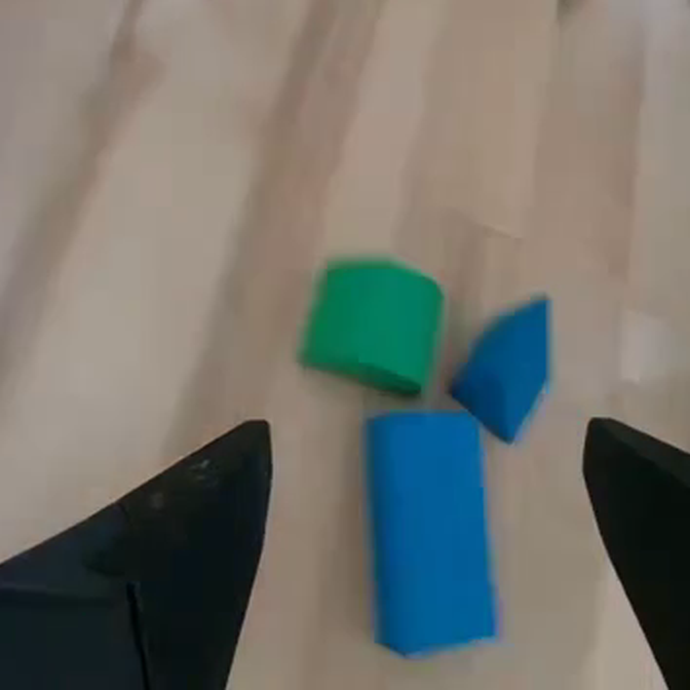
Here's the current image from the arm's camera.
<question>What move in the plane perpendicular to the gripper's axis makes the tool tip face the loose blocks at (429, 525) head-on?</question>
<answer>Right 7 mm and down 43 mm</answer>
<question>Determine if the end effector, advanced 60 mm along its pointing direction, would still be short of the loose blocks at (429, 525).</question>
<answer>Nope</answer>
